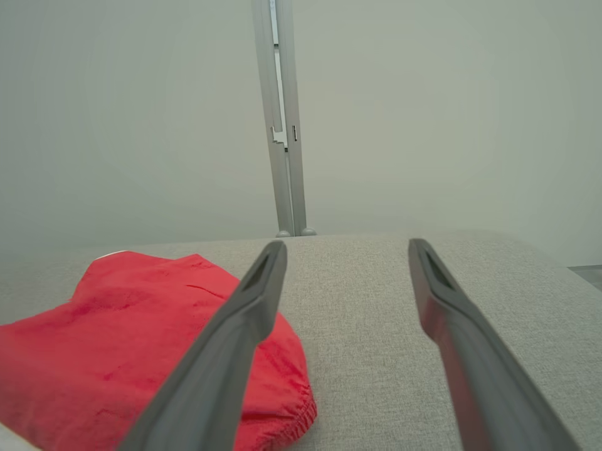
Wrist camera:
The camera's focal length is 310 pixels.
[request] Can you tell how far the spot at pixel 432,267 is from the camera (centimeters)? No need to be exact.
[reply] Approximately 9cm.
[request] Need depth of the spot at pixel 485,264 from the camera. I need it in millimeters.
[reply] Approximately 385mm.
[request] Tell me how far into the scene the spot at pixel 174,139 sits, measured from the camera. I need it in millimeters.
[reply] Around 723mm.
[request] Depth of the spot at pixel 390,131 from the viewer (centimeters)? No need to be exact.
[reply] The camera is 70cm from the spot at pixel 390,131.
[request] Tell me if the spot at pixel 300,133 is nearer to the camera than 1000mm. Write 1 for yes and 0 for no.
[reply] 1
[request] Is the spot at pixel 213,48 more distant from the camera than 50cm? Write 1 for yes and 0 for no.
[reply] 1
